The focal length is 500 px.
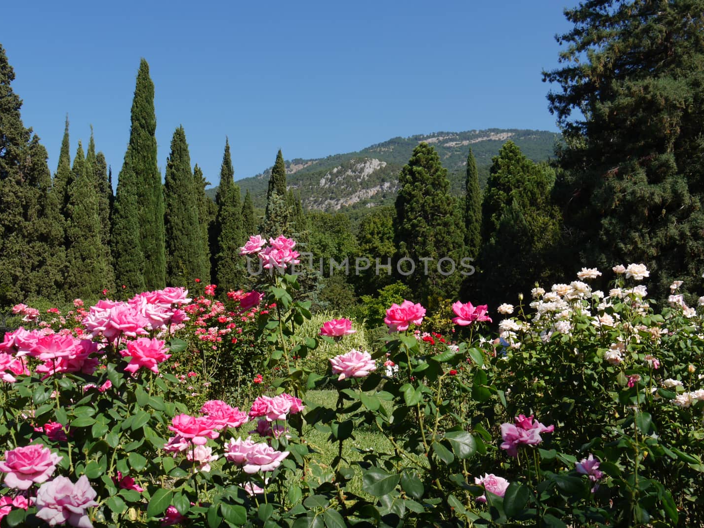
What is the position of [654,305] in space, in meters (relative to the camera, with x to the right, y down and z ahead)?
(5.60, 0.77, 9.14)

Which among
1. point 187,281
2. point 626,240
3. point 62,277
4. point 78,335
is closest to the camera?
point 78,335

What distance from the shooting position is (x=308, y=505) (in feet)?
4.38

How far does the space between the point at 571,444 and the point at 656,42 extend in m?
10.9

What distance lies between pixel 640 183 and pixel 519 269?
13.0ft

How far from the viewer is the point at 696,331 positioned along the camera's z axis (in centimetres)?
233

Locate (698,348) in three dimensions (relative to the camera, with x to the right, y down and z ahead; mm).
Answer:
(1515, 370, 2154)

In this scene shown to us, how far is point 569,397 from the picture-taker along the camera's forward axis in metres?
2.14

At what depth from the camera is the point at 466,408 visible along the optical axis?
4.37 meters

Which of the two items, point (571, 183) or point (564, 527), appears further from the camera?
point (571, 183)

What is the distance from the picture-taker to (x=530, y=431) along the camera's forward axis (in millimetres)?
1399

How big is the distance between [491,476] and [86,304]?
11141mm

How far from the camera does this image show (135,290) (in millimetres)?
15073

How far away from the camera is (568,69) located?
36.1ft

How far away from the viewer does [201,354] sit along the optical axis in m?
5.72

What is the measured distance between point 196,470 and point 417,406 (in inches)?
31.4

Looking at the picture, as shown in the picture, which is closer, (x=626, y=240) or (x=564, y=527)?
(x=564, y=527)

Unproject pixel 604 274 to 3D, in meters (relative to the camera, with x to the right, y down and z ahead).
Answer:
(5.09, 0.22, 9.97)

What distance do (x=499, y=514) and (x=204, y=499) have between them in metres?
1.07

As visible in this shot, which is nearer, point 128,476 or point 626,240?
point 128,476

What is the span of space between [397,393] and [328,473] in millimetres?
352

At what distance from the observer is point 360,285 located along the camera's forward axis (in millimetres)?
24668

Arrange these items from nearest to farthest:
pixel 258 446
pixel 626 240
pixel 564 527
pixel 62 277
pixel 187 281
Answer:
pixel 564 527
pixel 258 446
pixel 626 240
pixel 62 277
pixel 187 281
